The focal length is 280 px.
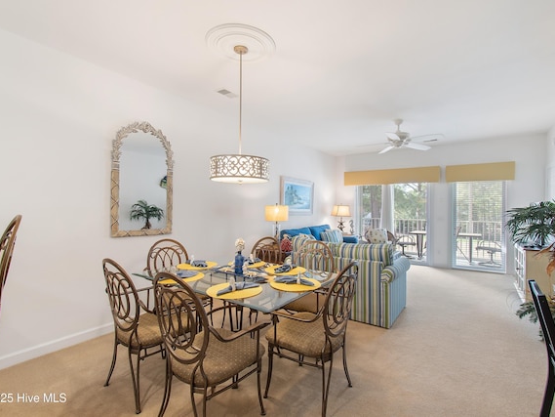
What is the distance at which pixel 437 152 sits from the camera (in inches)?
245

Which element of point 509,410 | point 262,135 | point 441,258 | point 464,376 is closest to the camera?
point 509,410

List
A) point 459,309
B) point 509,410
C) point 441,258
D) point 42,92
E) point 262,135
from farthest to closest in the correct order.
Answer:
point 441,258 > point 262,135 > point 459,309 > point 42,92 > point 509,410

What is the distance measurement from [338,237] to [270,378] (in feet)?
13.9

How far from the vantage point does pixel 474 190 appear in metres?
5.96

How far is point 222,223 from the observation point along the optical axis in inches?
169

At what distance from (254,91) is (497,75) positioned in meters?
2.67

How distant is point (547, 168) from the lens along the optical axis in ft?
16.4

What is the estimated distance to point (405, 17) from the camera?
204 cm

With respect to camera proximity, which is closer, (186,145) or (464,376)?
(464,376)

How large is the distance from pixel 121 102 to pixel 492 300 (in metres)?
5.54

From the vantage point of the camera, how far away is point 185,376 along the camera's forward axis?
5.21 feet

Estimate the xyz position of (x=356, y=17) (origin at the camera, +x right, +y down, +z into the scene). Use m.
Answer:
(0.59, -1.41, 2.07)

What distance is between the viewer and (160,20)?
7.22ft

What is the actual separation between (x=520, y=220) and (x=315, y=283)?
7.43 ft

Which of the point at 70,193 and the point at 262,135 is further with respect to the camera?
the point at 262,135

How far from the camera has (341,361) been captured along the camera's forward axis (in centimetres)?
246

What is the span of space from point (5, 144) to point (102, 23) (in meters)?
1.28

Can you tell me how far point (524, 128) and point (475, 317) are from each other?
145 inches

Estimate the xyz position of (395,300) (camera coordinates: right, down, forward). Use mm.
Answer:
(1403, 1086, 3297)

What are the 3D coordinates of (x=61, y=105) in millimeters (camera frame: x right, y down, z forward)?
(-1997, -952, 2734)

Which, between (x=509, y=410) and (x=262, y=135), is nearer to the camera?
(x=509, y=410)

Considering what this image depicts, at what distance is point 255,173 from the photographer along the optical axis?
2309 mm
